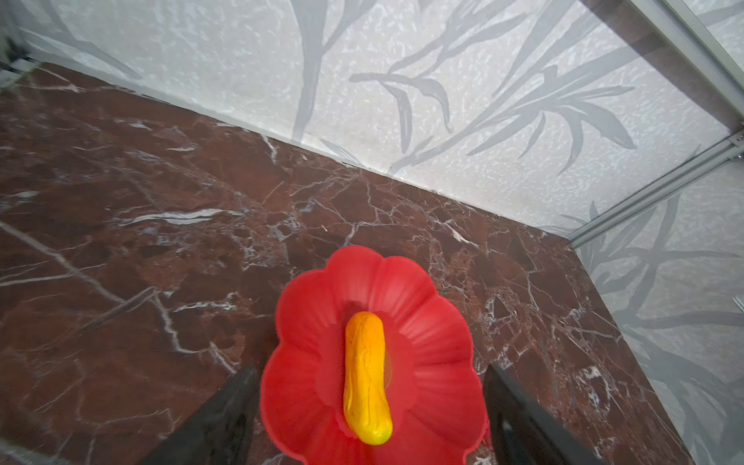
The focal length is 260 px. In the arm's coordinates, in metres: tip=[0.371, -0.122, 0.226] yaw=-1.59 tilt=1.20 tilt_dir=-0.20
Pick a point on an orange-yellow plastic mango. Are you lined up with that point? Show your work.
Orange-yellow plastic mango: at (365, 401)
Spot straight below the gripper: (279, 429)
Offset right in the image ~ 0.079 m
Offset up in the image ~ 0.024 m
Image right, in the arm's axes = (cos(yaw), sin(yaw)) = (cos(-1.59), sin(-1.59)) = (-0.019, -1.000)
Image up, in the arm's axes = (-sin(yaw), cos(yaw)) = (1.000, -0.019)
Move = offset right * image right + offset up * image up = 0.079 * (-0.019, -1.000) + 0.024 * (1.000, -0.019) = (0.022, -0.079) m
Goal = tip + move = (0.371, -0.122) + (0.022, -0.079) = (0.393, -0.201) m
Distance to move = sqrt(0.022**2 + (-0.079)**2) = 0.082 m
Lined up (within 0.02 m)? 0.082 >= 0.02, so no
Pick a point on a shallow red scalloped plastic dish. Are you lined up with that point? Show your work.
Shallow red scalloped plastic dish: at (435, 398)
Spot straight below the gripper: (279, 429)
Offset right in the image ~ 0.181 m
Offset up in the image ~ 0.036 m
Image right, in the arm's axes = (cos(yaw), sin(yaw)) = (cos(-1.59), sin(-1.59)) = (-0.019, -1.000)
Image up, in the arm's axes = (-sin(yaw), cos(yaw)) = (1.000, -0.019)
Move = offset right * image right + offset up * image up = 0.181 * (-0.019, -1.000) + 0.036 * (1.000, -0.019) = (0.033, -0.182) m
Goal = tip + move = (0.371, -0.122) + (0.033, -0.182) = (0.404, -0.304) m
Distance to move = sqrt(0.033**2 + (-0.182)**2) = 0.185 m
Lined up (within 0.02 m)? 0.185 >= 0.02, so no
